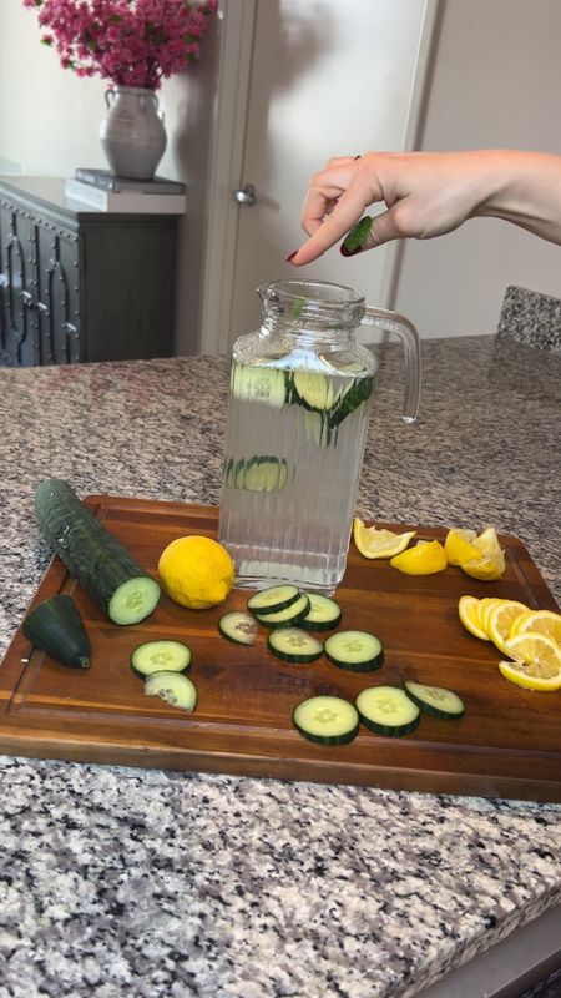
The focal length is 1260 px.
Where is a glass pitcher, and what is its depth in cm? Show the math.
Location: (301, 432)
Edge pixels: (273, 584), (330, 285)
Size in the image = sqrt((330 - 273)^2 + (584 - 285)^2) = 304 px
Actual size ≈ 25.5 cm
Depth = focal length * actual size / size in the image = 1260 * 25.5 / 304 = 105.7 cm
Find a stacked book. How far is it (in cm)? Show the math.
Location: (125, 192)
Edge pixels: (65, 186), (183, 200)
Size in the image = sqrt((183 - 65)^2 + (200 - 186)^2) = 119 px
Actual size ≈ 29.3 cm
Depth = focal length * actual size / size in the image = 1260 * 29.3 / 119 = 310.2 cm
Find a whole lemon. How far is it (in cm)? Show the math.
Location: (196, 571)
Edge pixels: (165, 548), (227, 594)
Size in the image = sqrt((227 - 165)^2 + (594 - 548)^2) = 77 px
Actual size ≈ 6.4 cm
Depth = focal length * actual size / size in the image = 1260 * 6.4 / 77 = 104.7 cm
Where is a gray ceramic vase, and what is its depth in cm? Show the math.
Location: (132, 132)
Edge pixels: (129, 86), (137, 179)
Size in the image = sqrt((137 - 129)^2 + (179 - 86)^2) = 93 px
Actual size ≈ 22.2 cm
Depth = focal length * actual size / size in the image = 1260 * 22.2 / 93 = 300.8 cm
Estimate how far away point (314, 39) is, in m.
2.767
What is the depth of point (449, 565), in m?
1.176
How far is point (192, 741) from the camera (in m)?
0.912
